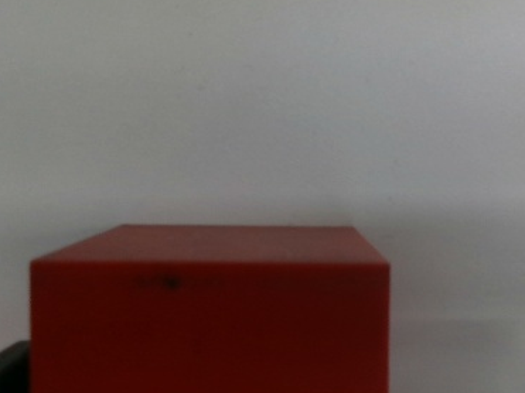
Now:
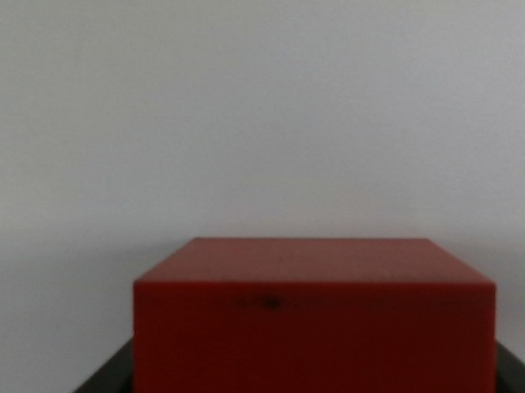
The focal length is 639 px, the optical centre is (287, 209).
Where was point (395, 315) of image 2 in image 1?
moved
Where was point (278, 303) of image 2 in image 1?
moved
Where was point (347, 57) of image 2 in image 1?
out of view
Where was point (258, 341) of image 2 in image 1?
moved
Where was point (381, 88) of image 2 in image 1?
out of view
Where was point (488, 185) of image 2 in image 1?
out of view
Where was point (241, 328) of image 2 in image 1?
moved
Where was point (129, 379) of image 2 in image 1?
on the gripper
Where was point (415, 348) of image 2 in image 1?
moved
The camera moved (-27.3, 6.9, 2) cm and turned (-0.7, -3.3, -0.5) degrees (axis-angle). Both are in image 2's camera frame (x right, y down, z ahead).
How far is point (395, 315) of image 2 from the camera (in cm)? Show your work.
In image 1: it moved, so can't triangulate
Depth by eye ≈ 9.1 cm
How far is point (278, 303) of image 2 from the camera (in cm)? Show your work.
In image 1: it moved, so can't triangulate
Depth by eye ≈ 9.0 cm
